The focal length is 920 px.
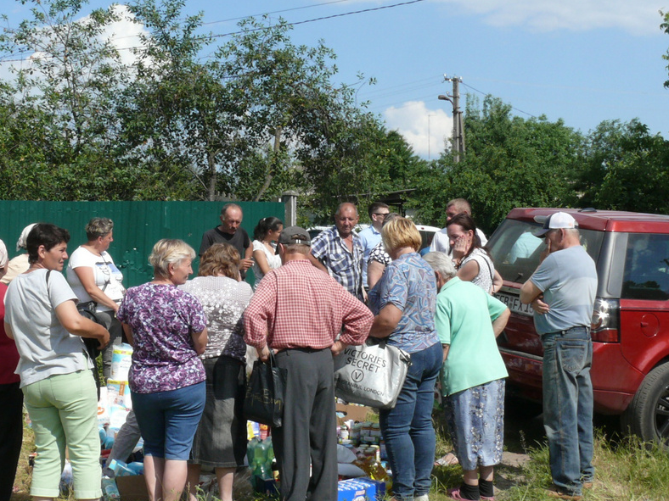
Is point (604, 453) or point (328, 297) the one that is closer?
point (328, 297)

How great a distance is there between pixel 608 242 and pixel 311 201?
1025 centimetres

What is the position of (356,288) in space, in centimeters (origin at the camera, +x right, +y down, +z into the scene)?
(17, 31, 744)

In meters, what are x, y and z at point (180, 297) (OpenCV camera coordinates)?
(-0.83, 0.26, 4.87)

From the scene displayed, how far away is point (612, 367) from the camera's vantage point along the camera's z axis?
6.50m

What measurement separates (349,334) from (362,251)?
2.64 metres

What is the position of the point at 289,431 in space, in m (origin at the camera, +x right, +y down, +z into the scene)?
(-0.25, 0.99, 5.01)

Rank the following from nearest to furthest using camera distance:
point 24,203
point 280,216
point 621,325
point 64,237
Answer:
1. point 64,237
2. point 621,325
3. point 24,203
4. point 280,216

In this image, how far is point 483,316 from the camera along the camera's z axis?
5.78m

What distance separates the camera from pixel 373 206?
8.55 meters

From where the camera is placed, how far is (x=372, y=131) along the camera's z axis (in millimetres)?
16780

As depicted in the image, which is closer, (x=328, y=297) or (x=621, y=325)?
(x=328, y=297)

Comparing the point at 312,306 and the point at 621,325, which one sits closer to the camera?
the point at 312,306

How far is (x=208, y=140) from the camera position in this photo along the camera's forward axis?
16.0 m

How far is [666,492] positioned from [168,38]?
1209 cm

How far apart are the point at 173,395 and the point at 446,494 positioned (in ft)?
6.72

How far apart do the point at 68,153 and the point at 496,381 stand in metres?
10.7

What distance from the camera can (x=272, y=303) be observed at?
16.5 feet

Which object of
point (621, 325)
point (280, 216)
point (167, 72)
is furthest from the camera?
point (167, 72)

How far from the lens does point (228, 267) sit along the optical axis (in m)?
5.40

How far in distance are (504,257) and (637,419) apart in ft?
5.36

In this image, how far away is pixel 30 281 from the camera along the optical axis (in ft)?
15.3

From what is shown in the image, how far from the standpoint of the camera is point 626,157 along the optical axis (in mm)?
24548
